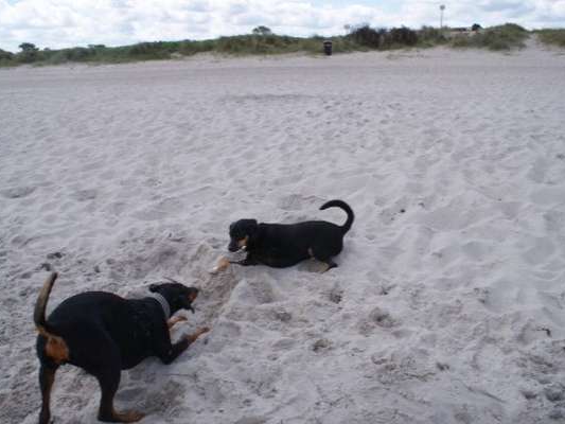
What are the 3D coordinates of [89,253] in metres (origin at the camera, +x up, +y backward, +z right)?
(-0.37, -4.48, -1.70)

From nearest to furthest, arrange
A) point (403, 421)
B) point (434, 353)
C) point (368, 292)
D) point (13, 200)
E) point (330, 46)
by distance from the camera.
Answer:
point (403, 421), point (434, 353), point (368, 292), point (13, 200), point (330, 46)

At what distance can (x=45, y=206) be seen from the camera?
216 inches

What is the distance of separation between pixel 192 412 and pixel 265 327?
32.9 inches

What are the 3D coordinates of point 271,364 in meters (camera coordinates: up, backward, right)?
(-0.90, -3.03, -0.06)

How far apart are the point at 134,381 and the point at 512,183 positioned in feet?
10.9

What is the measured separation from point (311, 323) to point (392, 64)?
14.9 metres

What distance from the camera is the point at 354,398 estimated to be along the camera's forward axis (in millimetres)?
2711

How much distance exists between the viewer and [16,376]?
304cm

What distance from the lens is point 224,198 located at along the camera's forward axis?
5494mm

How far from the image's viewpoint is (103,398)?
102 inches

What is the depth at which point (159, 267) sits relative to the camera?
4.28 metres

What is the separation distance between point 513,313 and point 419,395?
3.23 feet

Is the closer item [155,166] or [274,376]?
[274,376]

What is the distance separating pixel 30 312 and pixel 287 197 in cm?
273

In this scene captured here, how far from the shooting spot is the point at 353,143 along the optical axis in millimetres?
7074

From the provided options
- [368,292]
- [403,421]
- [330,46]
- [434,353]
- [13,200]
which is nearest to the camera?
[403,421]

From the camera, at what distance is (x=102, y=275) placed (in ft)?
13.6

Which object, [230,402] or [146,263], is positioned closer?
[230,402]

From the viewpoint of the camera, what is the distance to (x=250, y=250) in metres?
4.19

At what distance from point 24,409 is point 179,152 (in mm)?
4793

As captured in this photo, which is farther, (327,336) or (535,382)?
(327,336)

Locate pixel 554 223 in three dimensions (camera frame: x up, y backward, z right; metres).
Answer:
(-0.06, -2.84, 1.51)
